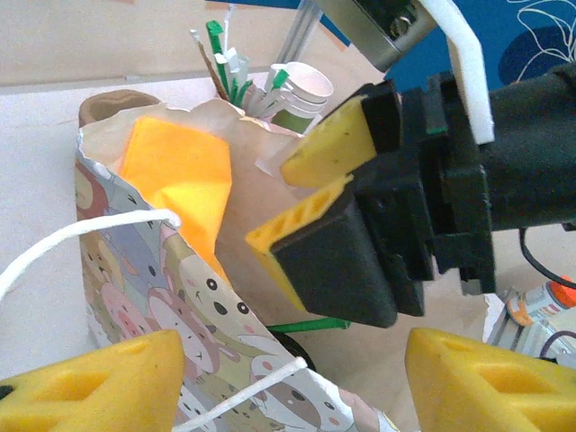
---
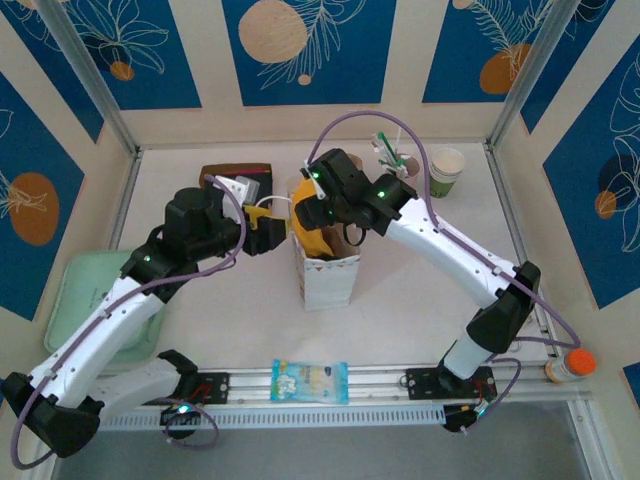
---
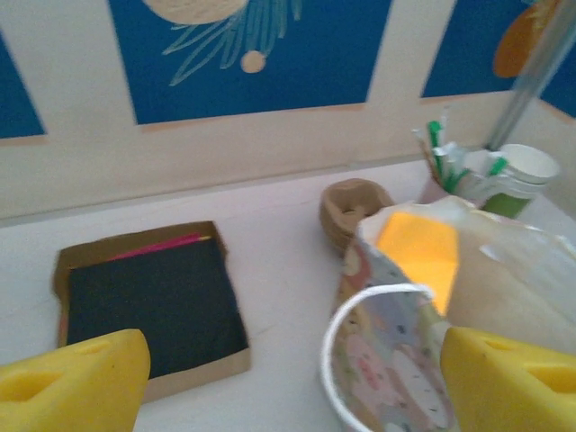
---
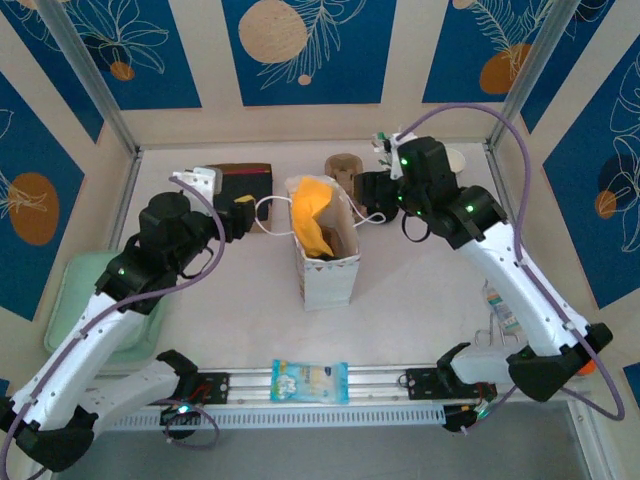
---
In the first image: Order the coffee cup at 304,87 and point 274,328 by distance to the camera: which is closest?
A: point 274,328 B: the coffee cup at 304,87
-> A
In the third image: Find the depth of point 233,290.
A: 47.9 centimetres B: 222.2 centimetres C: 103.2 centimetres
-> A
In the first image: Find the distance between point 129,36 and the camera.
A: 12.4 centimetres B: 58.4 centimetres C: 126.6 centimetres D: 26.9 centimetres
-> B
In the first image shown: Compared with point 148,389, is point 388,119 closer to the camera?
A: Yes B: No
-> B
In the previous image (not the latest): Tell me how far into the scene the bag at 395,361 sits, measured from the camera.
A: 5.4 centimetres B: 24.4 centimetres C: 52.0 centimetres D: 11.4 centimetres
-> B
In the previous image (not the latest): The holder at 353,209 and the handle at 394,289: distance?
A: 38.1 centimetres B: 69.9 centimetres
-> A
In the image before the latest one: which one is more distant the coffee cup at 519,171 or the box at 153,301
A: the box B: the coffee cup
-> B
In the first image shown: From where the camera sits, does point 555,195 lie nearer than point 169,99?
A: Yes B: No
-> A
